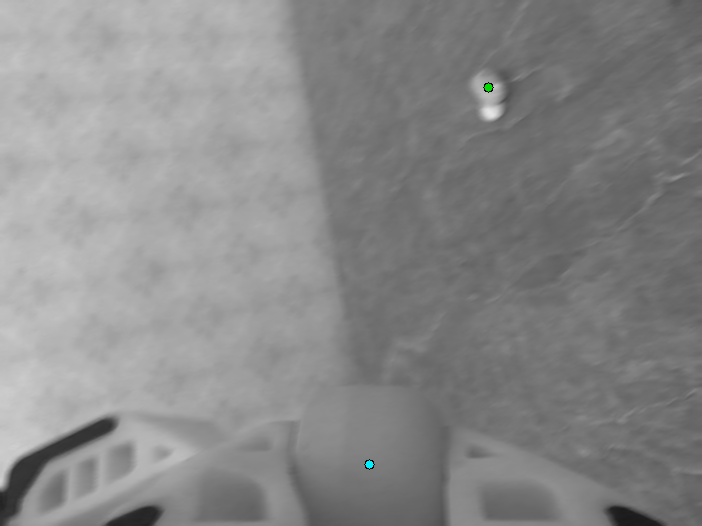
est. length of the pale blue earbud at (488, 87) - 0.028 metres
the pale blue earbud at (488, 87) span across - 0.017 metres
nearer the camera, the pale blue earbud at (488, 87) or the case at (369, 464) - The case
